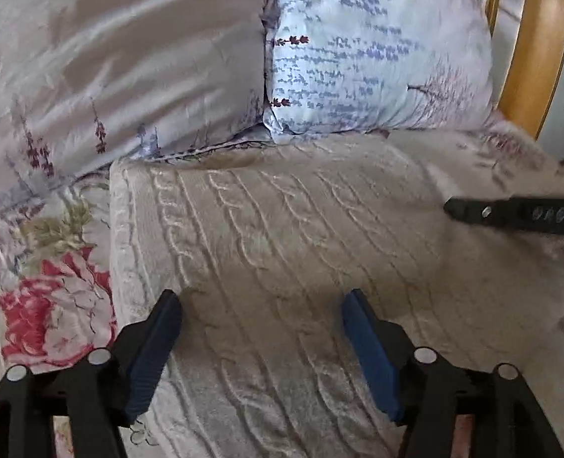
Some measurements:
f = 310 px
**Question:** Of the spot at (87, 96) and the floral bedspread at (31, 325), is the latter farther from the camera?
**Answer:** nope

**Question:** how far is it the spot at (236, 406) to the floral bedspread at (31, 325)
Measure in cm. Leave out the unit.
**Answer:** 15.4

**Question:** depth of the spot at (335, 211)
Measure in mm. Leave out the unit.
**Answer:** 160

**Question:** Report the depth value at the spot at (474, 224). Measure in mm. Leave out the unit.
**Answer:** 182

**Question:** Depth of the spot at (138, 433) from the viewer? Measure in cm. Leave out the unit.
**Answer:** 11.4

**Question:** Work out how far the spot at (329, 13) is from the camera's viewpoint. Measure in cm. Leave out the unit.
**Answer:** 25.2

